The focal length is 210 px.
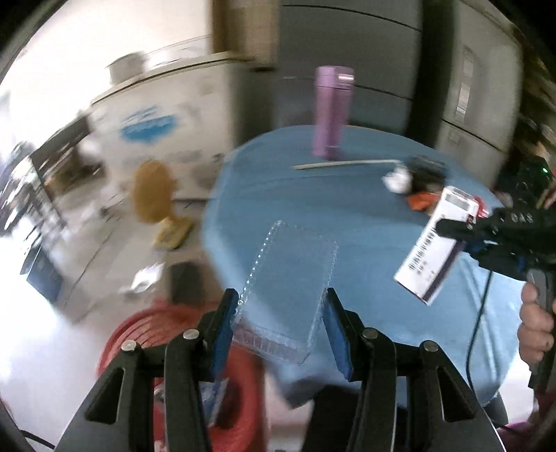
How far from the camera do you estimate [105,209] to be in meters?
1.24

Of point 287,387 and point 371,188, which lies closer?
point 287,387

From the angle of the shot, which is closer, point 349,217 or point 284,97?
point 349,217

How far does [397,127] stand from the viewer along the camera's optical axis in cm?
73.0

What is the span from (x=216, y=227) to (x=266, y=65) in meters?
1.43

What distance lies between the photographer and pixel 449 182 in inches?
17.71

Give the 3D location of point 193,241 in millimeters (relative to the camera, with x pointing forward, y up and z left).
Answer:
(1074, -18, 451)

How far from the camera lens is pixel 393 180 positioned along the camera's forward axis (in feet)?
1.22

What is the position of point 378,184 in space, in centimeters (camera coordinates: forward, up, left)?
(40.1, 11.3, -20.8)

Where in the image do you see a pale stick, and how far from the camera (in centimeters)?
(343, 163), 45.2 centimeters

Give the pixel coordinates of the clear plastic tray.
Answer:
[288,289]

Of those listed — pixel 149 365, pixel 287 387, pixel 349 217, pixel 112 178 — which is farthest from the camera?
pixel 112 178

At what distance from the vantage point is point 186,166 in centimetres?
108.7

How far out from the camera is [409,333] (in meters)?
0.19

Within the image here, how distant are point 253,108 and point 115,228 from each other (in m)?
1.23

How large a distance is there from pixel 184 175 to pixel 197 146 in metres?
0.22

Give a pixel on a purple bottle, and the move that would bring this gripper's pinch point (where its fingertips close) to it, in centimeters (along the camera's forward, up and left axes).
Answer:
[329, 111], offset (26.1, 30.6, -11.1)

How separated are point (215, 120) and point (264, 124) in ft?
1.94

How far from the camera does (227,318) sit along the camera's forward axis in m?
0.10

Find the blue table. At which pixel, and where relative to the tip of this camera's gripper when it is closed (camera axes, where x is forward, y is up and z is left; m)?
[365,215], offset (0.196, 0.071, -0.141)

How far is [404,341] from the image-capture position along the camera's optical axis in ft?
0.60
